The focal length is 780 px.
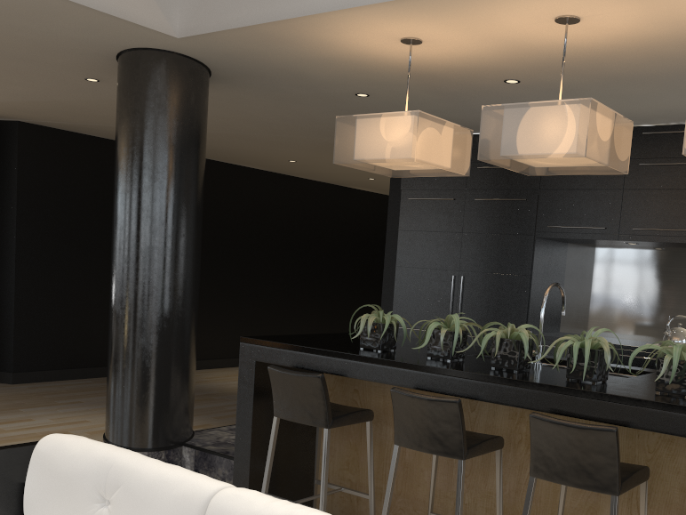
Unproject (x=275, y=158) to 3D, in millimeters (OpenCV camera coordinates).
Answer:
(-814, -1191, 9872)

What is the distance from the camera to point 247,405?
4.29 meters

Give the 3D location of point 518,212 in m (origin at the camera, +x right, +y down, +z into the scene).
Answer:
(1.50, -0.39, 6.73)

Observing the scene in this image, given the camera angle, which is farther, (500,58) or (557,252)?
(557,252)

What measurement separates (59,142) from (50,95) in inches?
77.5

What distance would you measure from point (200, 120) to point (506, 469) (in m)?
3.03

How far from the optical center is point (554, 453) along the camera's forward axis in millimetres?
3054

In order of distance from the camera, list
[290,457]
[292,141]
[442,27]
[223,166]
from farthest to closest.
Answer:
1. [223,166]
2. [292,141]
3. [290,457]
4. [442,27]

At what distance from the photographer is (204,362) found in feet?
34.2

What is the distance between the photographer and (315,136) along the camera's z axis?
7932 millimetres

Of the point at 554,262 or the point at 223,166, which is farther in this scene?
the point at 223,166

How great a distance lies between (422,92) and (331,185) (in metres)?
6.69

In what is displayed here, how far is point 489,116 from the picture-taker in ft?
12.4

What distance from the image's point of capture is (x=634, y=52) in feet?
14.0

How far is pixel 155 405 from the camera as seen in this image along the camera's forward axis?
16.7ft

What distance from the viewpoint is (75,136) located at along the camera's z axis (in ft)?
29.4

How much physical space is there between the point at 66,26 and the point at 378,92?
208cm

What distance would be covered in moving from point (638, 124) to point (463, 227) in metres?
1.71

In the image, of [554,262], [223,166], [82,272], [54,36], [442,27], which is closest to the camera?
[442,27]

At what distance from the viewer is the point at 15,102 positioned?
7413 millimetres

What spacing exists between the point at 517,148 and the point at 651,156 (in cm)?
285

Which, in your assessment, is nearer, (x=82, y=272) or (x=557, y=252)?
(x=557, y=252)

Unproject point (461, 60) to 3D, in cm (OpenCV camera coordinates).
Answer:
(70, -114, 472)
